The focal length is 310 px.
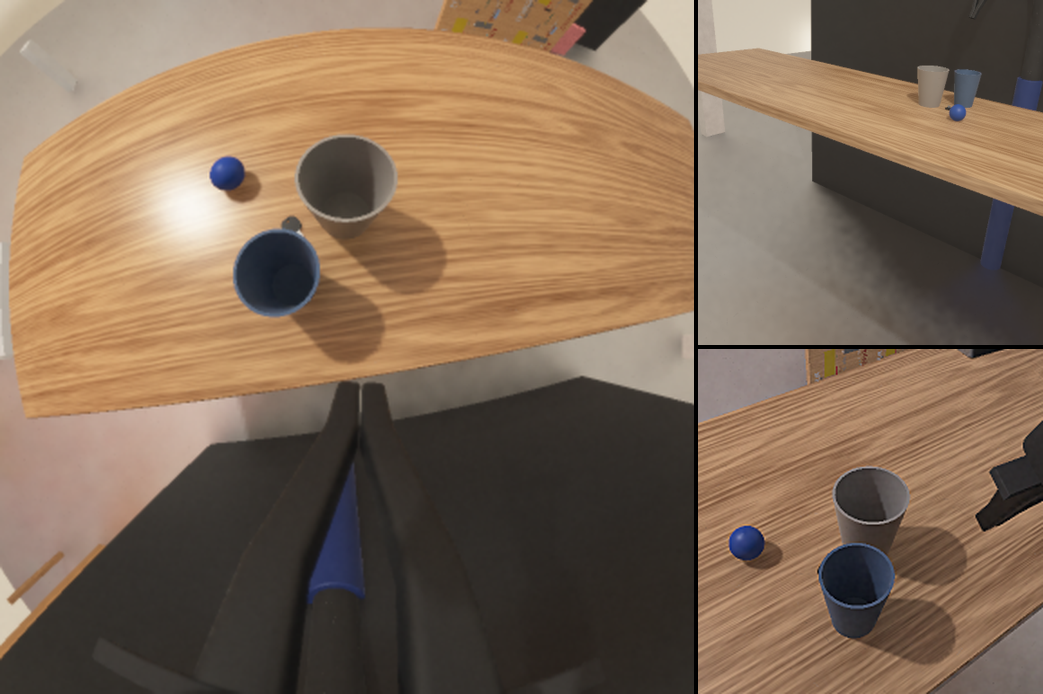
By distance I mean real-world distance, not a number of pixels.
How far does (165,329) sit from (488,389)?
1176 mm

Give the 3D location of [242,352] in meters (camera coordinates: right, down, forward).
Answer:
(-0.120, 0.007, 0.350)

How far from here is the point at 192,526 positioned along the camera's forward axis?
0.585 meters

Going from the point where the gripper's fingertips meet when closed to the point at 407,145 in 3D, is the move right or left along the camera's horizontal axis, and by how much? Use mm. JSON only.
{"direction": "right", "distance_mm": 69}

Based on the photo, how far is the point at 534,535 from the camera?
39.9 cm

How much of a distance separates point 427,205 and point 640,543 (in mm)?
608

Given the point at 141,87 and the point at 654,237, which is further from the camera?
the point at 654,237

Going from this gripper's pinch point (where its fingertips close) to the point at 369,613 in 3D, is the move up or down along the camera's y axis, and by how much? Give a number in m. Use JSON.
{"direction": "down", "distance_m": 0.355}

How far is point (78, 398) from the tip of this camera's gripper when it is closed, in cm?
48.0

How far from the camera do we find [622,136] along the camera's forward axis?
32.6cm

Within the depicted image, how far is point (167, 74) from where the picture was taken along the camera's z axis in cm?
31.3

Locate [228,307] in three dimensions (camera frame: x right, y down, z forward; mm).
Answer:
(-138, -45, 346)

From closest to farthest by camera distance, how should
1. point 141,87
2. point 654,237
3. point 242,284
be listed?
1. point 242,284
2. point 141,87
3. point 654,237

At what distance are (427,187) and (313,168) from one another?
0.498ft

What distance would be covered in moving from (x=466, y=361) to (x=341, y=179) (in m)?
1.019

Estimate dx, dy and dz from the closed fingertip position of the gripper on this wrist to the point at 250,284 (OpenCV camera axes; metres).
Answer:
(-0.095, -0.077, 0.159)

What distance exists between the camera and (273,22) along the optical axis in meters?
1.020

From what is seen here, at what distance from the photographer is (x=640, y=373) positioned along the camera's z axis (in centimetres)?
119.1

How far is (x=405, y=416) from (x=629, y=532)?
0.917m

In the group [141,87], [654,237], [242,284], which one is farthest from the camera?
[654,237]

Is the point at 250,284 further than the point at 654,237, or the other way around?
the point at 654,237

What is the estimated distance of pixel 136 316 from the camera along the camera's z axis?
34.4 centimetres

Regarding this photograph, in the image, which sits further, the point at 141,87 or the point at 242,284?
the point at 141,87

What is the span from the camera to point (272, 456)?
992 mm

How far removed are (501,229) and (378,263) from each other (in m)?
0.166

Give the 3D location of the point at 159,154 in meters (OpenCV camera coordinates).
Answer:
(-0.265, -0.268, 0.327)

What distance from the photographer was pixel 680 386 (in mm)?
1207
